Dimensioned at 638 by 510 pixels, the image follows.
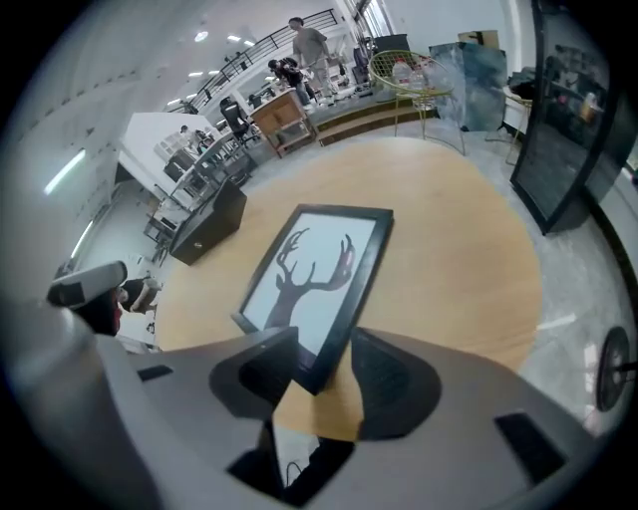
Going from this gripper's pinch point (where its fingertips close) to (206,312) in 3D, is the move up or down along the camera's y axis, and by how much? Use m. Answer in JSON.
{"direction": "down", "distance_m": 0.060}

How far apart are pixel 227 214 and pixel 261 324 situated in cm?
26.4

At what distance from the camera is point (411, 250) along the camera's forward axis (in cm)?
14.5

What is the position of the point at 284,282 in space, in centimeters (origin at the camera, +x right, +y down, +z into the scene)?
(-4.9, 3.7, 18.3)

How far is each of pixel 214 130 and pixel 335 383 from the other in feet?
10.408

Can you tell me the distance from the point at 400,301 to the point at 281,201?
279 mm

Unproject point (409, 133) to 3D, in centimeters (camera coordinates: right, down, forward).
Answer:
(82.1, -115.2, 110.0)

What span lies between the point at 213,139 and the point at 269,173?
4.481 feet

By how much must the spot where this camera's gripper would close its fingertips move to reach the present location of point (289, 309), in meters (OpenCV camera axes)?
(-0.032, 0.010, 0.055)

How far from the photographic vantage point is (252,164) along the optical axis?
2329mm

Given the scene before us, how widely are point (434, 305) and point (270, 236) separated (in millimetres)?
250

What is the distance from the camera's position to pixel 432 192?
0.168 metres

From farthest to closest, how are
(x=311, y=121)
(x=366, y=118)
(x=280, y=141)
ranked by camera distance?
(x=280, y=141) > (x=311, y=121) > (x=366, y=118)

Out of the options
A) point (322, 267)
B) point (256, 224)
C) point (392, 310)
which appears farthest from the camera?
point (256, 224)

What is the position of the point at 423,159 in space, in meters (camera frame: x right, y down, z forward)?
(0.169, -0.159, 0.203)

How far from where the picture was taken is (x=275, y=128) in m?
1.607

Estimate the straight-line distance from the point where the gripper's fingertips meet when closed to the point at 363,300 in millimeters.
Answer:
58

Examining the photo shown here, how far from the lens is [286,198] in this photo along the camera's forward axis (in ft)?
0.971

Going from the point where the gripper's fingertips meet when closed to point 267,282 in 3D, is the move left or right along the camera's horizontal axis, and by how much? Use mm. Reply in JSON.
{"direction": "left", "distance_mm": 69}

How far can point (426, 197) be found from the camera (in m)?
0.168

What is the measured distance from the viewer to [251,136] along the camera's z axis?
2746 mm

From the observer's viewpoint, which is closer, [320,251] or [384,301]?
[384,301]

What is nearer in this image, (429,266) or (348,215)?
(429,266)

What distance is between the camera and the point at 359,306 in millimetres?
137

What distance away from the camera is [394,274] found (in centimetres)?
14.1

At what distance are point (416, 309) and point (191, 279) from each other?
48.4 cm

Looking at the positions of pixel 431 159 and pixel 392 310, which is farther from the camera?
pixel 431 159
